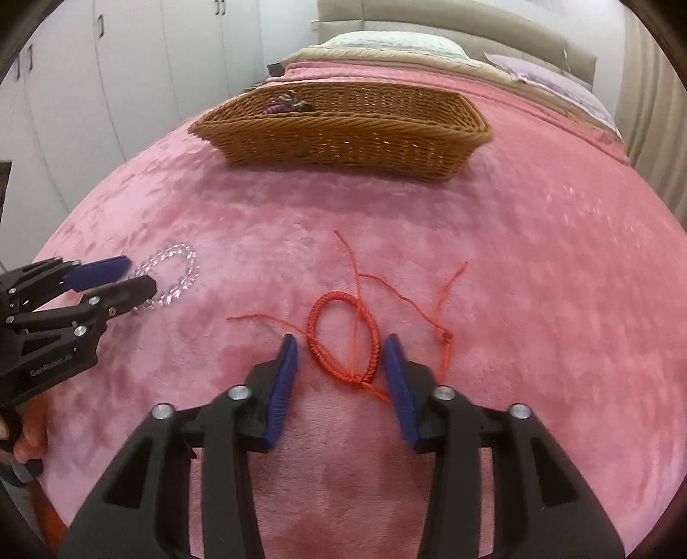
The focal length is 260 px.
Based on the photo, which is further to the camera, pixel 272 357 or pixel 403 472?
pixel 272 357

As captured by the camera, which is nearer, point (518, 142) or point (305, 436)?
point (305, 436)

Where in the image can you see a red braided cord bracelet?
(343, 339)

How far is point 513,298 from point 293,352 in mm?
126

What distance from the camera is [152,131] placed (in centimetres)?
86.3

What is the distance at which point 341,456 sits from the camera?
88 mm

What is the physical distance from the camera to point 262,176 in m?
0.22

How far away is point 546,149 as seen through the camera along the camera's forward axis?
0.34 meters

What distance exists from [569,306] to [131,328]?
0.28 m

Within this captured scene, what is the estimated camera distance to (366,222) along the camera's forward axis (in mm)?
176

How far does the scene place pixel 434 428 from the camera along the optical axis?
6.4 centimetres

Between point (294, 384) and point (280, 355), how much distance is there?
0.02 metres

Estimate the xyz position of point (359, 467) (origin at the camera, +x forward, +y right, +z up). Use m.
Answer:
(0.085, 0.007, -0.074)

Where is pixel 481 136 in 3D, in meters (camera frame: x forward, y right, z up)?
(0.152, 0.100, 0.103)

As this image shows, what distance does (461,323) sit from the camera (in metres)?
0.12

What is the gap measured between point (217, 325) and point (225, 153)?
197mm

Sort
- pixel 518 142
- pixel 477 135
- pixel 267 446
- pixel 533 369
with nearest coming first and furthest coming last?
1. pixel 267 446
2. pixel 533 369
3. pixel 477 135
4. pixel 518 142

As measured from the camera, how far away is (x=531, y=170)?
0.26 m
